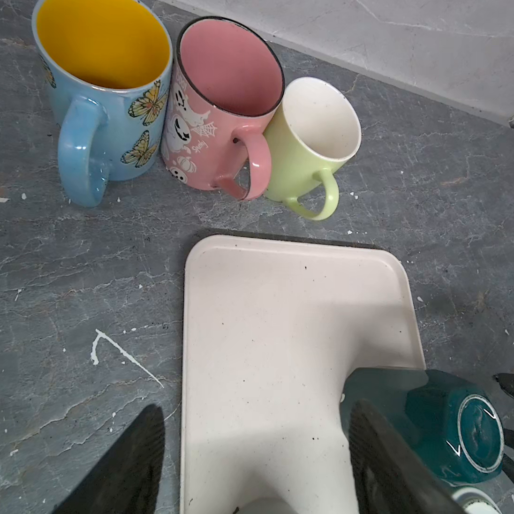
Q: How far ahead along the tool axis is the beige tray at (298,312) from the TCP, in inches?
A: That'd be 7.8 in.
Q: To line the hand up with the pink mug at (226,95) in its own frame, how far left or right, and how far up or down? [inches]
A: It's 1.2 in left and 2.8 in up.
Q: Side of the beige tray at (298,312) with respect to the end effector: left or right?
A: Right for the beige tray at (298,312).
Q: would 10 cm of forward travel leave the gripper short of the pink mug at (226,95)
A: Yes.
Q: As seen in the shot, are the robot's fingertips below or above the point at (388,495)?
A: The robot's fingertips appear above the point at (388,495) in the shot.
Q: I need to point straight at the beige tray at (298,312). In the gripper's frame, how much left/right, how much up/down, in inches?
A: It's 1.6 in right and 4.6 in down.
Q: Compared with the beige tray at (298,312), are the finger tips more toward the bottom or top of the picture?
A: The finger tips are nearer the bottom of the picture than the beige tray at (298,312).
